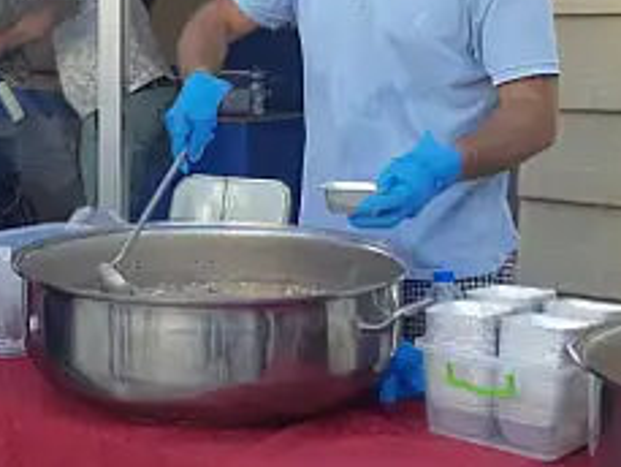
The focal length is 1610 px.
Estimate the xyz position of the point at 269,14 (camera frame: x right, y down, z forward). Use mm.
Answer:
(-75, -404, 2987)

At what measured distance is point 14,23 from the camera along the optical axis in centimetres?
543

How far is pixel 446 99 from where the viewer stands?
8.96 feet

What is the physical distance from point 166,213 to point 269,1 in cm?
124

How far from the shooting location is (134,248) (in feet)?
8.21

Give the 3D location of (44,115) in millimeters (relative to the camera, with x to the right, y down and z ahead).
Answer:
(-909, -405, 5473)

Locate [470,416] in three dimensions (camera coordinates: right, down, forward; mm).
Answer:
(202, 235, 2140)

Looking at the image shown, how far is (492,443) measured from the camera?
213 centimetres

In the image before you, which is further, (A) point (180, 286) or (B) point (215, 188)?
(B) point (215, 188)

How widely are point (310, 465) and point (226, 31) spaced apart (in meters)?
1.17

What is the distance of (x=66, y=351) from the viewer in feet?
6.95

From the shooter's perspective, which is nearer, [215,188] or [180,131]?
[180,131]

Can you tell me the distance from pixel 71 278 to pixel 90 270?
0.04 metres

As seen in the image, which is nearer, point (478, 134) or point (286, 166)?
point (478, 134)

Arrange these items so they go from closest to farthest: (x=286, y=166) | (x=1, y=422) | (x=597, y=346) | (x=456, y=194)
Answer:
(x=597, y=346) < (x=1, y=422) < (x=456, y=194) < (x=286, y=166)

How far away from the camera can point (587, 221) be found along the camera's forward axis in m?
3.92

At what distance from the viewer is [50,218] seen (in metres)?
5.55

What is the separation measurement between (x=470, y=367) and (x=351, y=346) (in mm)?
152

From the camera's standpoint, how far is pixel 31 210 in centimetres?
560

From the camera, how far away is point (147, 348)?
2.03 meters

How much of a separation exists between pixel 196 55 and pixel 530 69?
25.3 inches

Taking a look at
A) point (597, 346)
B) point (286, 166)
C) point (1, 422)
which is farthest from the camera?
point (286, 166)

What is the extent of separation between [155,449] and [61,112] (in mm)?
3432
